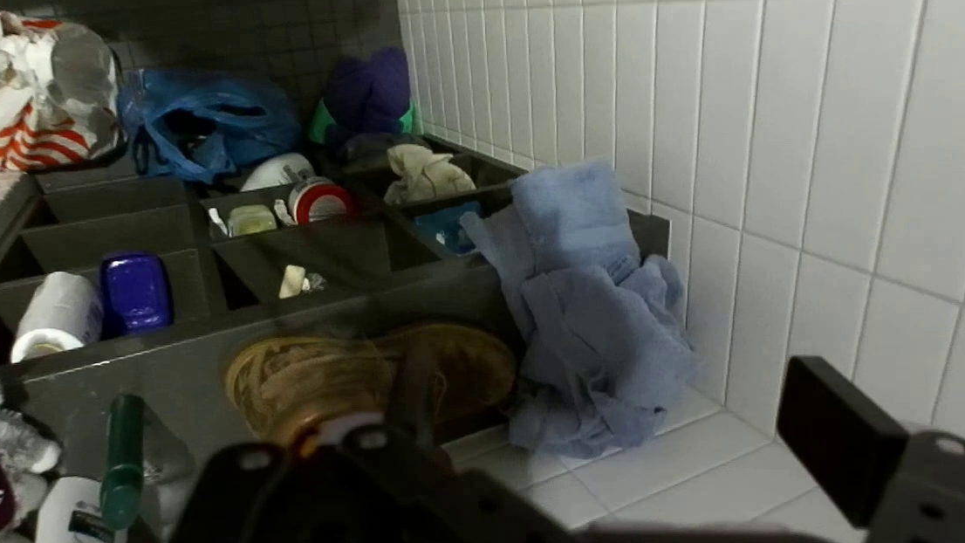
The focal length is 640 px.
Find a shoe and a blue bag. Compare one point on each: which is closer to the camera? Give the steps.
Shoe: pixel (303, 381), depth ≈ 52.1 cm
Blue bag: pixel (209, 120), depth ≈ 112.9 cm
Compare the depths: 52.1 < 112.9
Closer: shoe
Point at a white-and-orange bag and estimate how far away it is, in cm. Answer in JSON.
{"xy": [23, 69], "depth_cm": 91.0}
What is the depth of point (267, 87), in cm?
124.0
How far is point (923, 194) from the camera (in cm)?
49.0
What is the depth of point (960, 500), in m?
0.09
